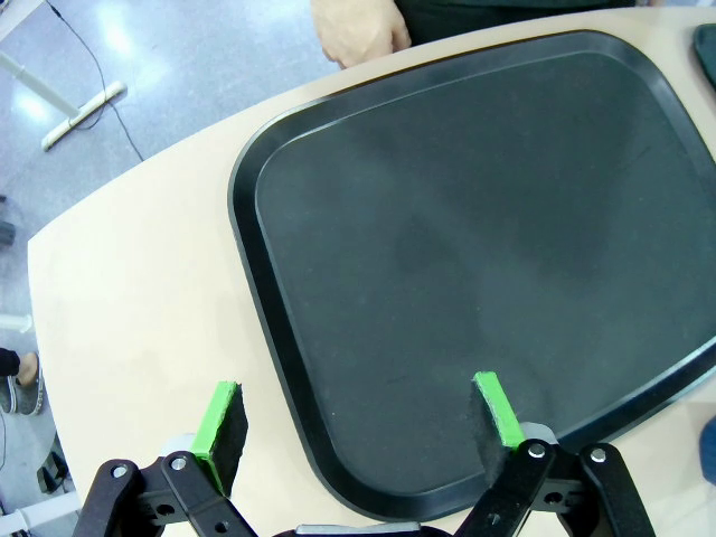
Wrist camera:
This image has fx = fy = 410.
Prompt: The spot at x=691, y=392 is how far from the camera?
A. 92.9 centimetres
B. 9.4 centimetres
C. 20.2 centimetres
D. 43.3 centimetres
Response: C

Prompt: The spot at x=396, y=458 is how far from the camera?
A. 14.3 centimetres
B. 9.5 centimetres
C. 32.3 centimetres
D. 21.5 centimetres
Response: D

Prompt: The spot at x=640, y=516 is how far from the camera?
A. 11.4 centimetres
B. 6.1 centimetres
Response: B

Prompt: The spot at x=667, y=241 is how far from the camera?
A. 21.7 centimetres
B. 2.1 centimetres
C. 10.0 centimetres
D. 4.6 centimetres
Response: A

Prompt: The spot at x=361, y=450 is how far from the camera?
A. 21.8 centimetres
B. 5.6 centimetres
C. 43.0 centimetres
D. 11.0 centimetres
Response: A

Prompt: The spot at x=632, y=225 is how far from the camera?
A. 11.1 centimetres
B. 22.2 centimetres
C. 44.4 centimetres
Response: B

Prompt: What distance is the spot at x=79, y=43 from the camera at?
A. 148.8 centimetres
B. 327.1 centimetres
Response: A

